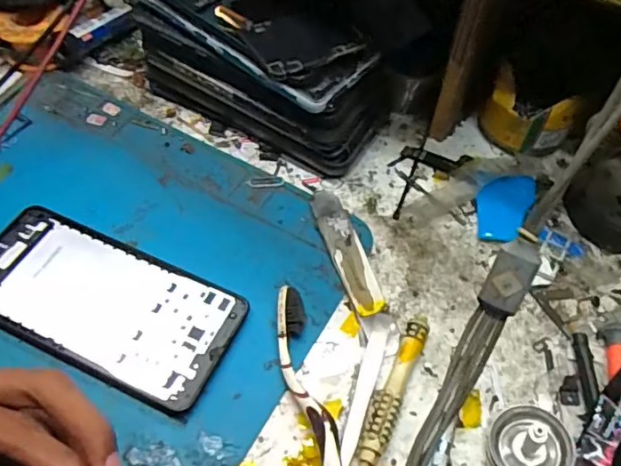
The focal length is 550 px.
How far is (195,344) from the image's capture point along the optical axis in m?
0.311

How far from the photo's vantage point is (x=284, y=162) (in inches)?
15.62

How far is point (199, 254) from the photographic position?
35.2 centimetres

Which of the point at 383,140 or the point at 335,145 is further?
the point at 383,140

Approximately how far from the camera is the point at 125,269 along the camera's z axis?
0.340m

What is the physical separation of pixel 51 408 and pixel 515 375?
24.0cm

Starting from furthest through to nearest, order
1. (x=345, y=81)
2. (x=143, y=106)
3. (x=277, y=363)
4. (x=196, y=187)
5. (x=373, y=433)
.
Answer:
(x=143, y=106) → (x=196, y=187) → (x=345, y=81) → (x=277, y=363) → (x=373, y=433)

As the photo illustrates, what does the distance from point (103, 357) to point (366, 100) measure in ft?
0.761

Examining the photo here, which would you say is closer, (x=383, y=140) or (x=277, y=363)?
(x=277, y=363)

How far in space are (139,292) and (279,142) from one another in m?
0.142

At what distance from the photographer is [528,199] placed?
1.260ft

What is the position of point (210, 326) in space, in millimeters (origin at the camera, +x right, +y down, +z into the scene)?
(-57, 54, 318)

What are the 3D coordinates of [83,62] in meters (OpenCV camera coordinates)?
(-0.185, -0.139, 0.453)

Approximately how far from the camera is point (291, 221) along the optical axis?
1.205ft

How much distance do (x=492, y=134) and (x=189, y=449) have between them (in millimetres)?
294

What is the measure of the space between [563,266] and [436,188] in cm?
9.7

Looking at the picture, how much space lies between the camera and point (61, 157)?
15.71 inches

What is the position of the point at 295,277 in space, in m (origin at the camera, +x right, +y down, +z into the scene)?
(-0.009, 0.028, 0.344)

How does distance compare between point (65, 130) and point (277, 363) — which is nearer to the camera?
point (277, 363)

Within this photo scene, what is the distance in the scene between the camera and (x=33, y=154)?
0.400 metres

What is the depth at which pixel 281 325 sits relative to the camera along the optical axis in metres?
0.314

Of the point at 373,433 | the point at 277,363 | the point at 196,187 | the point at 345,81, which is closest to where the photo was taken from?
the point at 373,433

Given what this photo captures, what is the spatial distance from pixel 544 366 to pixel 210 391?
191 mm
